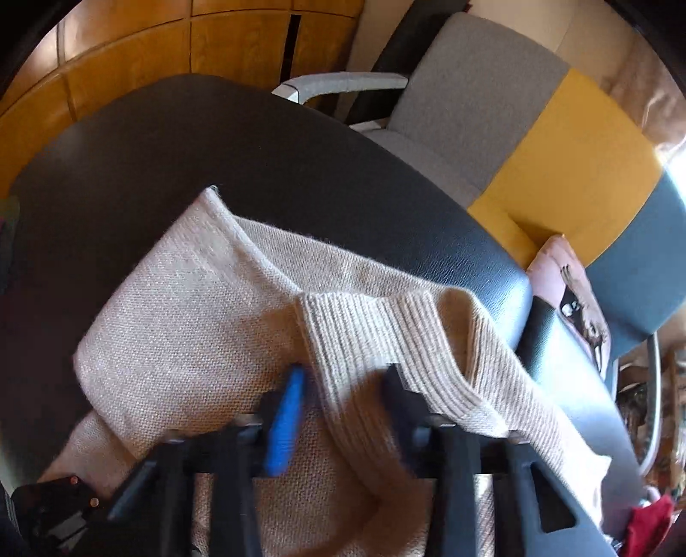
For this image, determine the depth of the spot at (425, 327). 12.7 centimetres.
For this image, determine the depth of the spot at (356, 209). 21.4 centimetres.
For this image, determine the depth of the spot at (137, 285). 11.8 centimetres.
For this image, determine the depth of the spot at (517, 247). 56.8 centimetres.
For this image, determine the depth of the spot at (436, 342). 12.4 centimetres.
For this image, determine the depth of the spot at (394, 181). 24.5 centimetres.
